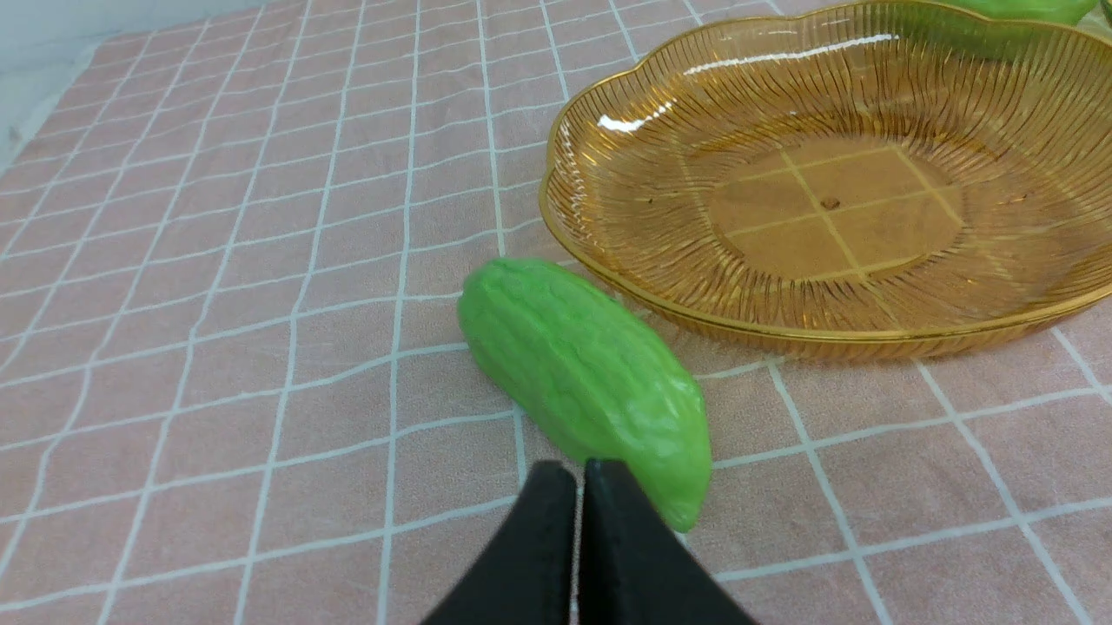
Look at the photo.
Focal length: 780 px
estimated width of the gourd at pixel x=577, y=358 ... 4.8 cm
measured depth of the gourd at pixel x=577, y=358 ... 23.6 cm
